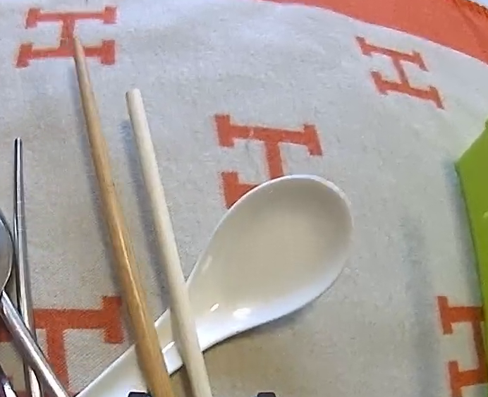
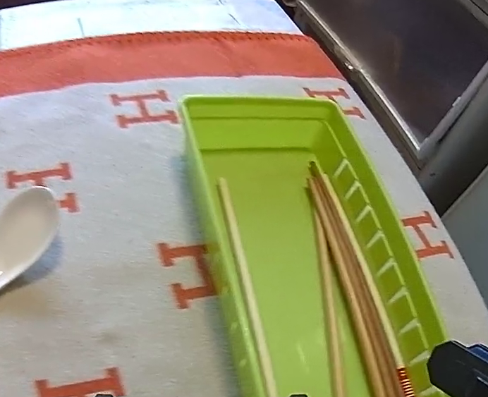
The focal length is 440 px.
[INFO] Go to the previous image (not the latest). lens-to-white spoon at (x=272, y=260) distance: 0.142 metres.
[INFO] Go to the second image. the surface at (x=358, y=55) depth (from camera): 0.884 metres.
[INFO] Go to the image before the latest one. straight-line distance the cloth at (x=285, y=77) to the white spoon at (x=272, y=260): 0.099 metres.
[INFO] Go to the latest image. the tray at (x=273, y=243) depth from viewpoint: 0.279 metres.
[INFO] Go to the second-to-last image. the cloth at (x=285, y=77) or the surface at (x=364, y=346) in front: The surface at (x=364, y=346).
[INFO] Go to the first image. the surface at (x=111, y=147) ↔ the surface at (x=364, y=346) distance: 0.124 metres.
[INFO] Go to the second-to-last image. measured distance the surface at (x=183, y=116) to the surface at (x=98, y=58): 0.050 metres.
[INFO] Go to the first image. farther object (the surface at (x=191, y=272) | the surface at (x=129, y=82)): The surface at (x=129, y=82).
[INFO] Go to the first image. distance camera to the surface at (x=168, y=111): 0.177 metres.
